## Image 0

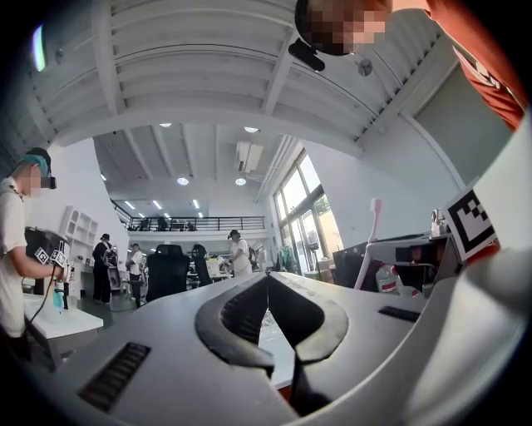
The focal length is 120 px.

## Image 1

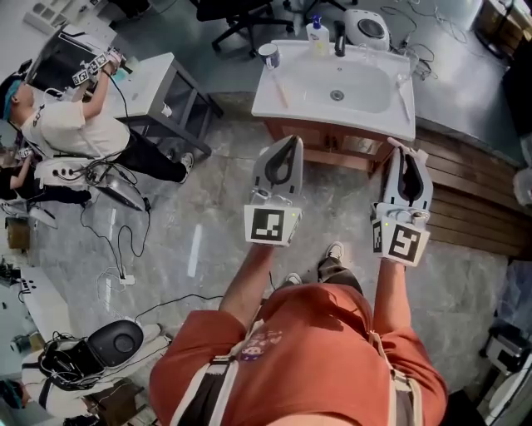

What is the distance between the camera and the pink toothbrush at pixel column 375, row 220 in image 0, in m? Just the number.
0.18

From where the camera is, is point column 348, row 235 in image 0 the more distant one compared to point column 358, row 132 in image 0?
yes

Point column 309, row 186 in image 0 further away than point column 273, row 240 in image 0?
no

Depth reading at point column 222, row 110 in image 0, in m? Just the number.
1.17

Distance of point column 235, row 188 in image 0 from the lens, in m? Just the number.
7.82

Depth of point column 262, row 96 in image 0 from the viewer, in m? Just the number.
1.27

